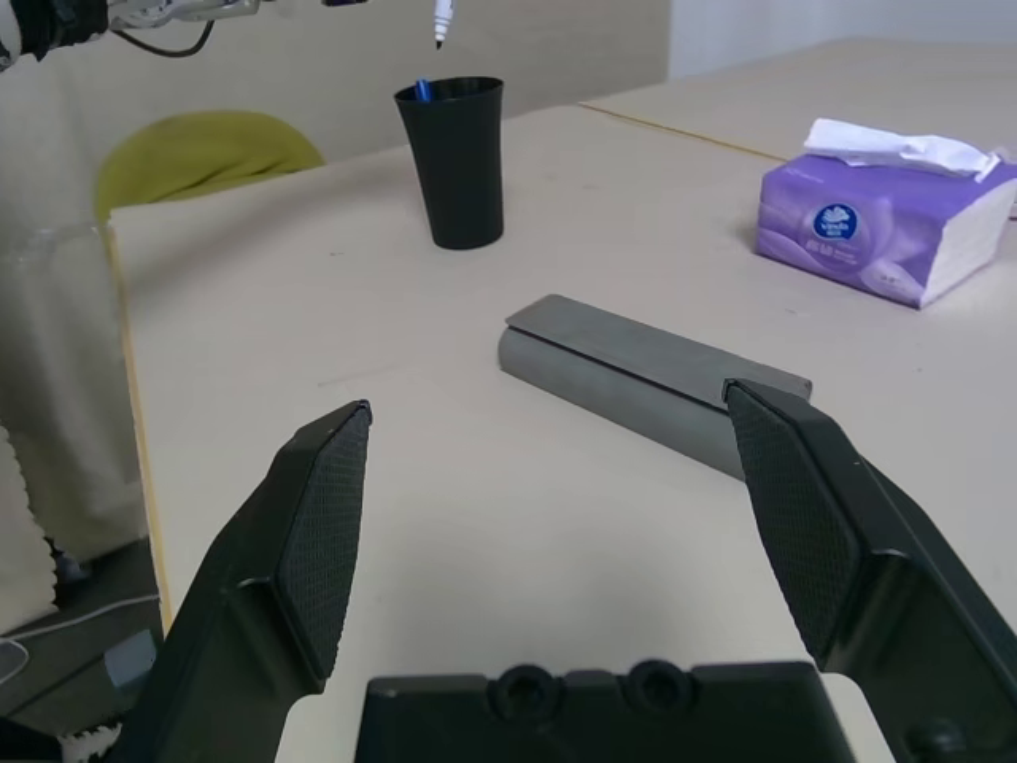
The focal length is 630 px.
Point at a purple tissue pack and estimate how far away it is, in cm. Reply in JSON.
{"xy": [898, 234], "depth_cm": 36.3}
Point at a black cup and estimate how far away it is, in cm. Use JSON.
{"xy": [453, 127], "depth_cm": 45.0}
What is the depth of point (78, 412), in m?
1.14
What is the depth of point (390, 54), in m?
1.14
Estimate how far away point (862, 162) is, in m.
0.40
